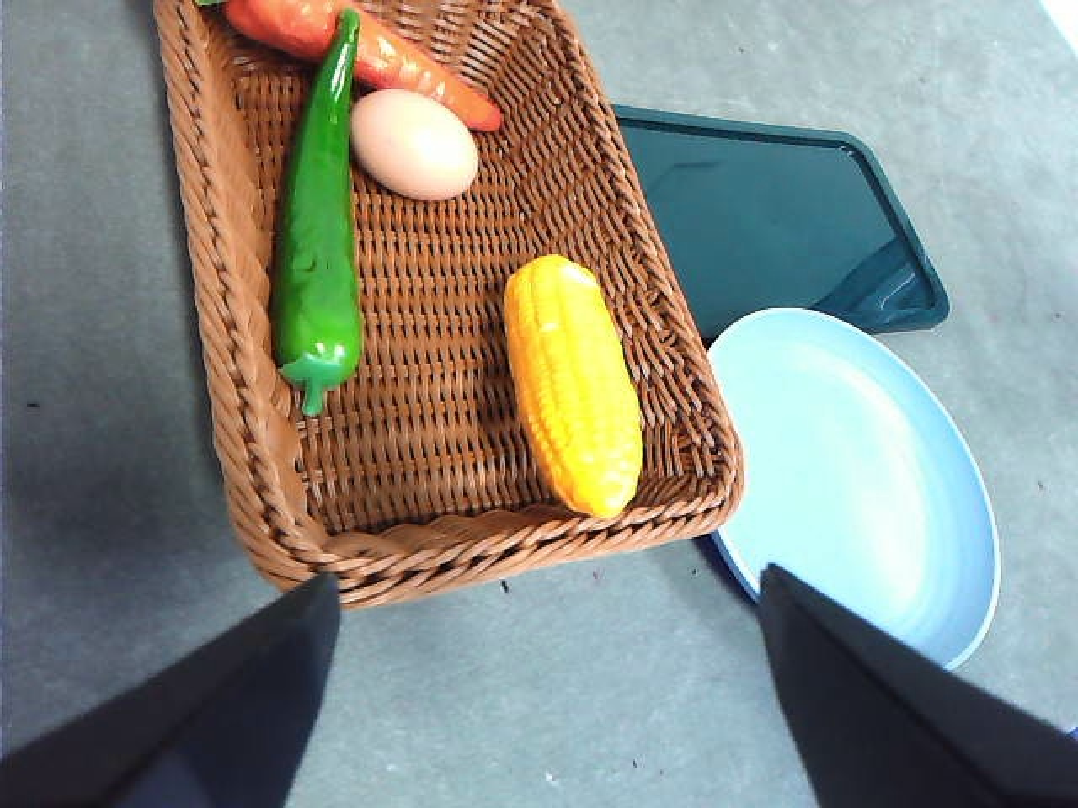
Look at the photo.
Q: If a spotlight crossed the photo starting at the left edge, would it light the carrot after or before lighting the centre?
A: before
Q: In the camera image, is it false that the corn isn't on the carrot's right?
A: yes
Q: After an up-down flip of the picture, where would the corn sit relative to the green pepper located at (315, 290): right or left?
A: right
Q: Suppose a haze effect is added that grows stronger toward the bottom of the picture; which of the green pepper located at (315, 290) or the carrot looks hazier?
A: the green pepper
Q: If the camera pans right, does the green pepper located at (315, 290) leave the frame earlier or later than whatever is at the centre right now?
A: earlier
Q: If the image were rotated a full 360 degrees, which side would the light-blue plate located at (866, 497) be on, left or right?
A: right
